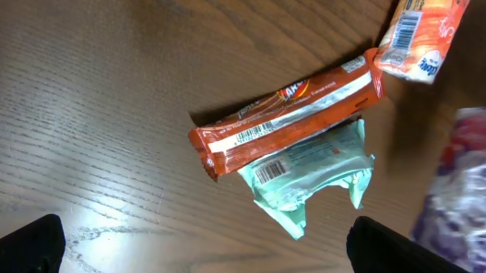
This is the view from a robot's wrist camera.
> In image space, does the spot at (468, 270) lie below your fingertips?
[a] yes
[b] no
a
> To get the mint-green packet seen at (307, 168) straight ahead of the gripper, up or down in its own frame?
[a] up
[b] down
b
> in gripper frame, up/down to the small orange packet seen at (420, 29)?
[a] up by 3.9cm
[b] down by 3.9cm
a
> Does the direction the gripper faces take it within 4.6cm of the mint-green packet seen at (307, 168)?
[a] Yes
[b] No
b
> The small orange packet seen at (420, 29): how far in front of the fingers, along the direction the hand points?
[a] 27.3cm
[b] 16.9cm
b
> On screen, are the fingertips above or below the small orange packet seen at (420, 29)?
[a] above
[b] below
b
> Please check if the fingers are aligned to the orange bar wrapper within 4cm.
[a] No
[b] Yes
a
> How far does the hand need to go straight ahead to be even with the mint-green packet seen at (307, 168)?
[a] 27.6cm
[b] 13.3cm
b
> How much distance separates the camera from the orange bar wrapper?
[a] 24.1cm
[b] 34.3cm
a
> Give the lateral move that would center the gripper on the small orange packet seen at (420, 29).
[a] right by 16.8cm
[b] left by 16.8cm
a
